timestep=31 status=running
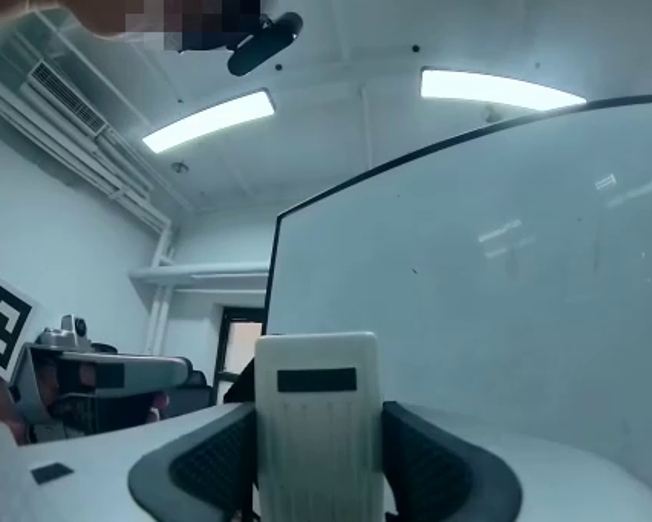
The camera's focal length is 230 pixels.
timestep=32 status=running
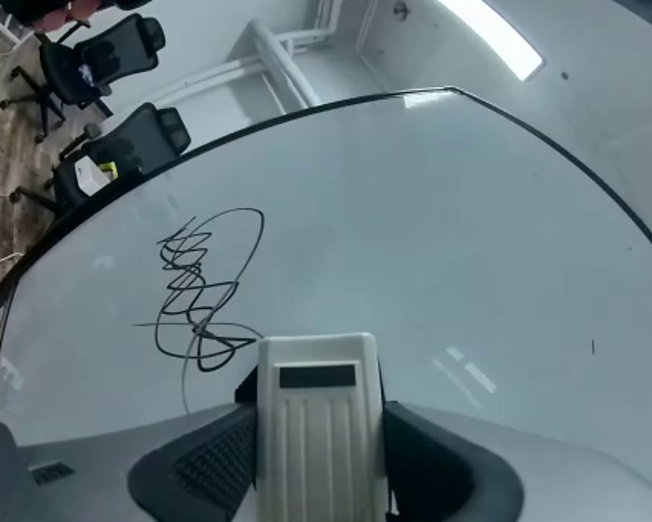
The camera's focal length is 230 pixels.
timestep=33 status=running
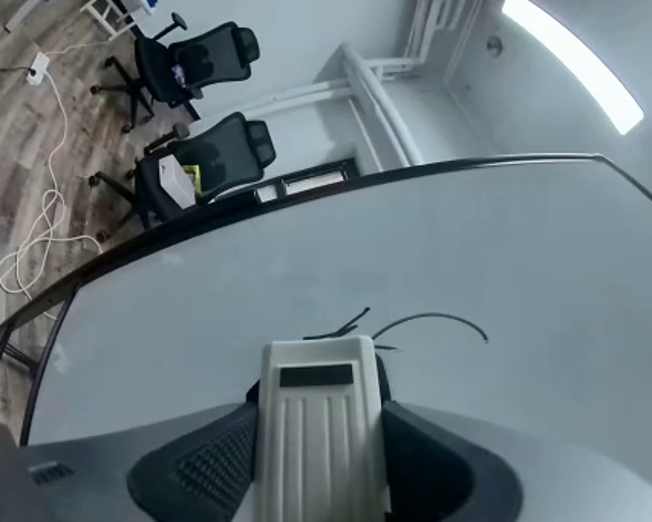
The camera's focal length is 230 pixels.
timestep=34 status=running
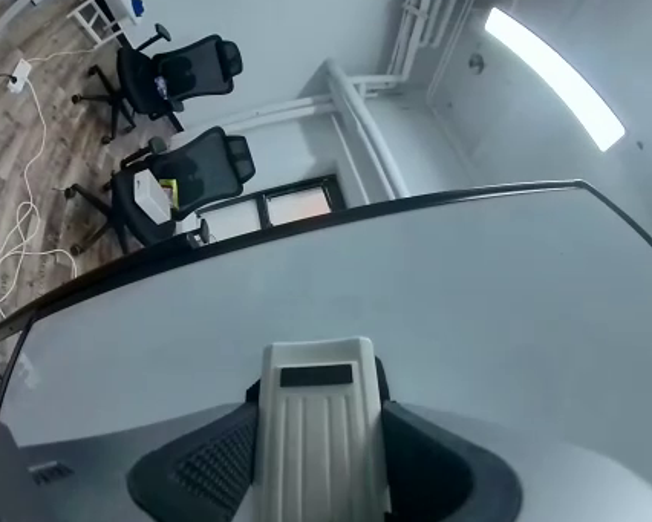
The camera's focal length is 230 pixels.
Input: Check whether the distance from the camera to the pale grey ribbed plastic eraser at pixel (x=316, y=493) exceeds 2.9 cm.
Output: Yes
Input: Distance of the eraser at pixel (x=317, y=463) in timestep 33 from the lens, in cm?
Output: Approximately 6.7 cm
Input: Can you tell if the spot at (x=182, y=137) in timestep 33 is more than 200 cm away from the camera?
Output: No
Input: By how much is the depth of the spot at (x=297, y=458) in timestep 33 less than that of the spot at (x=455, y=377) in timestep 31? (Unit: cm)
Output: 21.8 cm
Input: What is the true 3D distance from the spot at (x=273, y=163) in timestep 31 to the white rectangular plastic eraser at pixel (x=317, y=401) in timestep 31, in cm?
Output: Approximately 279.8 cm
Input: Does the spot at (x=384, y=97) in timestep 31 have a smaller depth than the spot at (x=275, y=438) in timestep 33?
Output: No
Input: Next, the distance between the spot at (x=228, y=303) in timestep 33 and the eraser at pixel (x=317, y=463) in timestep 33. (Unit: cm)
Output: Approximately 12.9 cm
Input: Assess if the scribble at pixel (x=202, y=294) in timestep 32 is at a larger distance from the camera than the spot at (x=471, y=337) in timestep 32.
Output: Yes
